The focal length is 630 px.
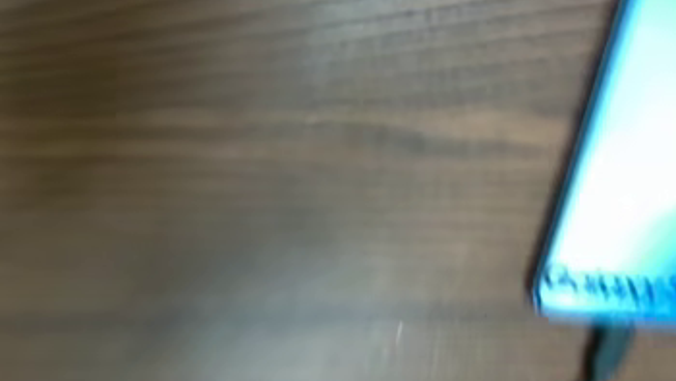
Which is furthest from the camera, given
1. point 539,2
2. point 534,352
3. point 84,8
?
point 534,352

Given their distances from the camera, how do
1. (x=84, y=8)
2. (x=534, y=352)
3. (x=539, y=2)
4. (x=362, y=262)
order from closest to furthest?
(x=84, y=8)
(x=539, y=2)
(x=362, y=262)
(x=534, y=352)

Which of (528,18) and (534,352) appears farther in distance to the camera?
(534,352)

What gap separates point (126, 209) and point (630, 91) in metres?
0.17

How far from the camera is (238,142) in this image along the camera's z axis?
20.8 cm

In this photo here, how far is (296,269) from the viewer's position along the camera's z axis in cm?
22.7

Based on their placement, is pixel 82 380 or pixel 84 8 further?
pixel 82 380

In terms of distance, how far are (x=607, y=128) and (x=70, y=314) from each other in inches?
7.70

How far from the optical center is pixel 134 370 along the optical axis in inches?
9.11

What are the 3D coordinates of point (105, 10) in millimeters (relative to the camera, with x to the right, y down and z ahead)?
(-72, -56, 189)

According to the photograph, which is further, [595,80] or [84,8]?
[595,80]

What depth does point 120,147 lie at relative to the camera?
203 millimetres

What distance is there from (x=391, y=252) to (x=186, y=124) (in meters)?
0.09

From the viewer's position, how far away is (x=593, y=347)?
25.4cm

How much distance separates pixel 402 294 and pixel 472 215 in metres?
0.04

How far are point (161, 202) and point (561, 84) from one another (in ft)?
0.45

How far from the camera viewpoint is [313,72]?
0.672ft

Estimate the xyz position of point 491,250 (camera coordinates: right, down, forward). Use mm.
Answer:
(54, 22, 234)

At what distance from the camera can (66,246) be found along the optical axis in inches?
8.31

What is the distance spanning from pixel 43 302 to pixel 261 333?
0.08 m

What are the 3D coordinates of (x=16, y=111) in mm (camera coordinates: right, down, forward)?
(-105, -26, 194)

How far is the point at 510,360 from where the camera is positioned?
0.825 feet

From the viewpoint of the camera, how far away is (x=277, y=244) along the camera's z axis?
222 millimetres
